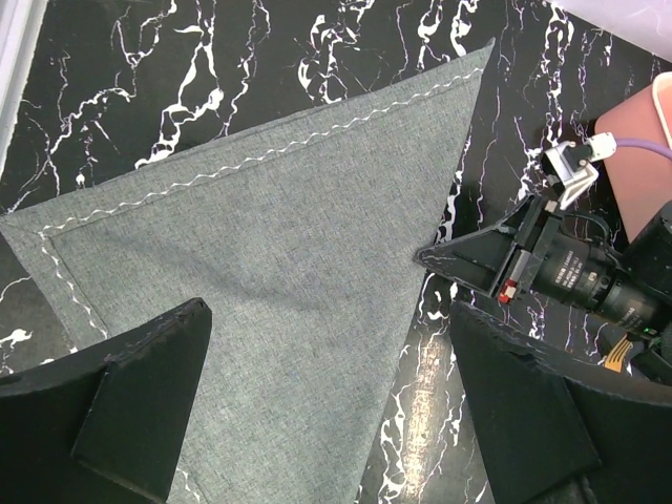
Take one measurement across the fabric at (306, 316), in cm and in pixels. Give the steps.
Actual span ≈ 34.1 cm
Edge pixels: (243, 132), (361, 473)
Span in the image = sqrt((361 - 243)^2 + (473 - 132)^2) = 361 px
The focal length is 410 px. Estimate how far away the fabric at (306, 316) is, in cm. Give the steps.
Distance = focal length * actual span / span in the image = 410 * 34.1 / 361 = 38.7 cm
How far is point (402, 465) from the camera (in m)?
0.407
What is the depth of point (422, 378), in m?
0.417
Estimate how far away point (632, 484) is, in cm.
6.3
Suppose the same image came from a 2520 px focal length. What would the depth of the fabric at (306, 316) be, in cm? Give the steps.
Distance = focal length * actual span / span in the image = 2520 * 34.1 / 361 = 238.0 cm
